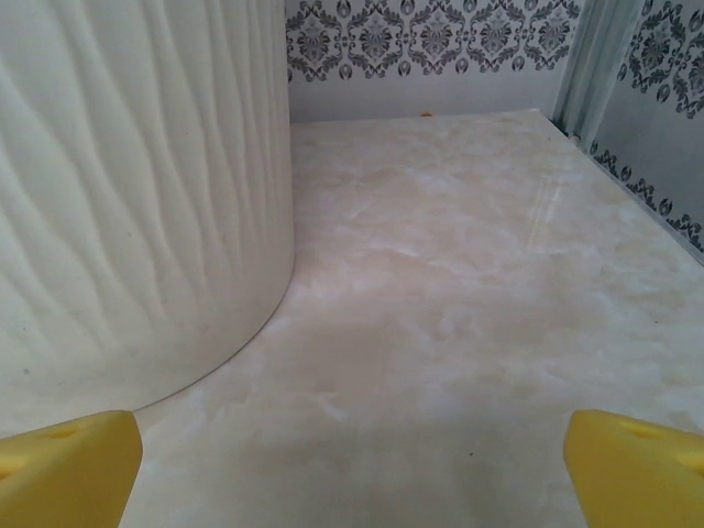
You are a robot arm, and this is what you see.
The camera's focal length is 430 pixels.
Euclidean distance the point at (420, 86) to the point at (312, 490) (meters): 0.403
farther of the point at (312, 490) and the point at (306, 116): point at (306, 116)
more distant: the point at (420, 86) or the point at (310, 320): point at (420, 86)
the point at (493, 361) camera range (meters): 0.218
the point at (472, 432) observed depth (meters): 0.189
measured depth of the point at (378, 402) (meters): 0.201
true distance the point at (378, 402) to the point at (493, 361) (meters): 0.063
